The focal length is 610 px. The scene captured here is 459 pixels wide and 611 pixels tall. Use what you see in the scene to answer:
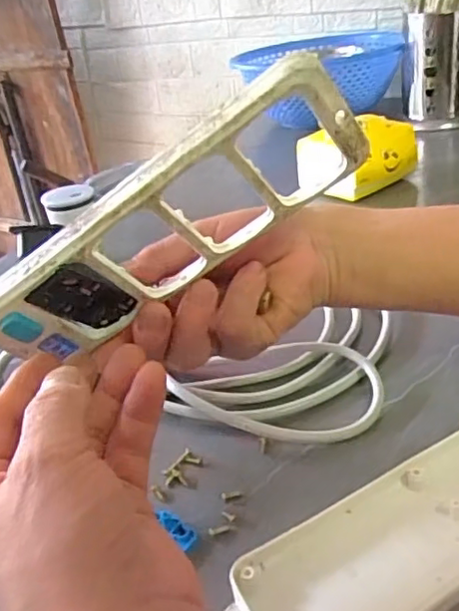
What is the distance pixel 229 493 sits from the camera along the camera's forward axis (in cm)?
34.1

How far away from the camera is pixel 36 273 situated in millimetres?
283

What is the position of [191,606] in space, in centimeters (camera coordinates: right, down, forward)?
(-1.3, 10.0, 21.2)

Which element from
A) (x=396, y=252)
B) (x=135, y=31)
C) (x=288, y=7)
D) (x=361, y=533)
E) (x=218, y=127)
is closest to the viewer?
(x=218, y=127)

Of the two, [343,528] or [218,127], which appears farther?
[343,528]

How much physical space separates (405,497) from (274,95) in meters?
0.216

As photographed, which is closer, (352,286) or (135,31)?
(352,286)

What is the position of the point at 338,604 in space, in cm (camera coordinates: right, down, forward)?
(4.8, 13.2, 28.3)

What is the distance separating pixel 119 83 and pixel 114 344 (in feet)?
3.870

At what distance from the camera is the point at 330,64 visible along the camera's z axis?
87.9cm

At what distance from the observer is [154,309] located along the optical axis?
31.1cm

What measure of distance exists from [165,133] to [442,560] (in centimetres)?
121.5

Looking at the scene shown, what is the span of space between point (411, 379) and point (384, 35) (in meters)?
0.829

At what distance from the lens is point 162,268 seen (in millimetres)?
329

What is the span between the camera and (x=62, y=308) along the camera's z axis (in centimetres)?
30.4

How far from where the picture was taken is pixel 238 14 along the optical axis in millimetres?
1161

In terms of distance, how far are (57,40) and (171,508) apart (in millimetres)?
1156

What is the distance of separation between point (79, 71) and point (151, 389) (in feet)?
4.254

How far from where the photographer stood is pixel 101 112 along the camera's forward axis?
141.6cm

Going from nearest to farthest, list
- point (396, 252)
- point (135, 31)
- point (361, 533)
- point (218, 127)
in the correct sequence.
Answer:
1. point (218, 127)
2. point (361, 533)
3. point (396, 252)
4. point (135, 31)

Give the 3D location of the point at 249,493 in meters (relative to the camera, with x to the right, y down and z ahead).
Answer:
(0.011, 0.103, 0.346)

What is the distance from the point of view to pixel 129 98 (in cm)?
137.3
